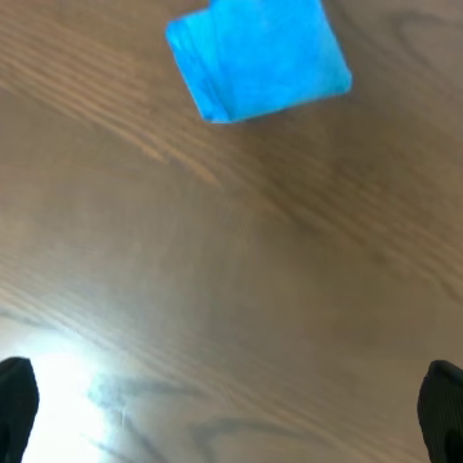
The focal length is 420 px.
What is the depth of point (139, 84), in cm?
40.3
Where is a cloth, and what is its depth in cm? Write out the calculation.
Pixel: (260, 58)
Edges: (181, 72), (332, 32)
Size in the image = sqrt((332 - 181)^2 + (72 - 32)^2) = 156 px
Real size ≈ 14.8 cm
Depth = focal length * real size / size in the image = 420 * 14.8 / 156 = 39.8 cm
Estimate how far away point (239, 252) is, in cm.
40.1
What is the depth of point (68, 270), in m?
0.379
